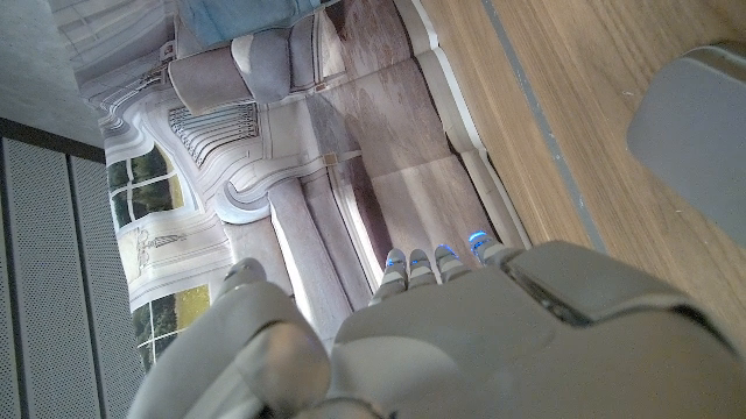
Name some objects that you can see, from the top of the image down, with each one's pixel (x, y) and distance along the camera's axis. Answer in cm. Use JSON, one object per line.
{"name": "printed fabric backdrop", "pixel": [307, 140], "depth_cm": 49.8}
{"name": "gray perforated metal panel", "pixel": [121, 369], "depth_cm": 104.7}

